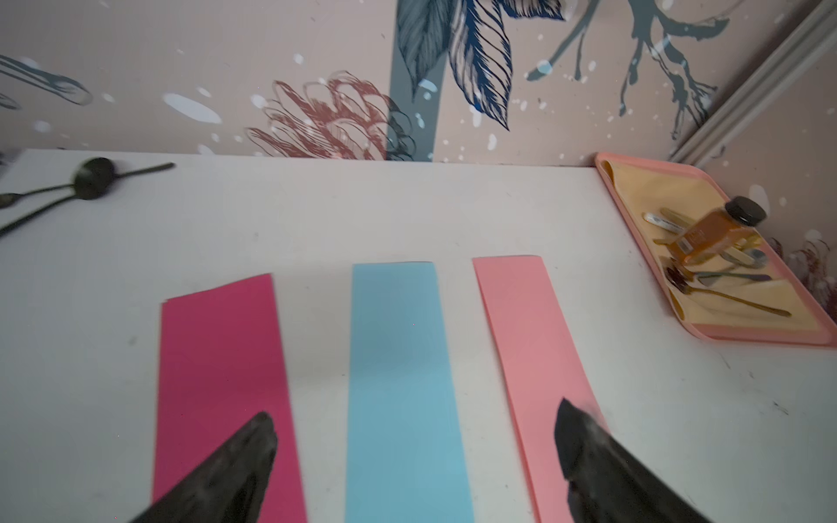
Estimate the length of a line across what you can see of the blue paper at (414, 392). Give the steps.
Physical span ≈ 10.6 cm
Endpoints: (348, 392), (454, 392)
Span in pixels = 454 - 348 = 106 px
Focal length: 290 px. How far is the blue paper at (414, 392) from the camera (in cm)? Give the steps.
Depth = focal length × physical span / span in pixels = 290 × 10.6 / 106 = 29.0 cm
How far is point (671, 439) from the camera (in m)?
0.314
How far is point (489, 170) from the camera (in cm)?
52.9
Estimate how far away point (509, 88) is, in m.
0.492
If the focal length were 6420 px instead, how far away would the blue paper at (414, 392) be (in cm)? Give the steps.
Depth = focal length × physical span / span in pixels = 6420 × 10.6 / 106 = 642.0 cm
